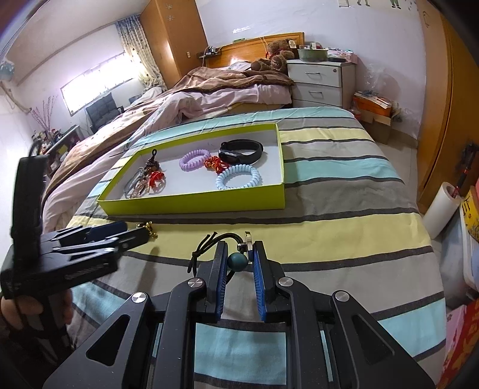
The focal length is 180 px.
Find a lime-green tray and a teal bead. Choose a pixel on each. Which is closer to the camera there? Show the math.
Lime-green tray: pixel (195, 205), depth ≈ 19.8 cm
Teal bead: pixel (236, 261), depth ≈ 11.4 cm
Depths: 11.4 < 19.8
Closer: teal bead
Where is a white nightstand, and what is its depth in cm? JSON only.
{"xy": [317, 80], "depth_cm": 92.1}
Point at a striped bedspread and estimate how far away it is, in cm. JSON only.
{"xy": [344, 215], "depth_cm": 16.2}
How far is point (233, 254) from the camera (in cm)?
11.7
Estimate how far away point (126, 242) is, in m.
0.15
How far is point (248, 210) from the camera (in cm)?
19.7
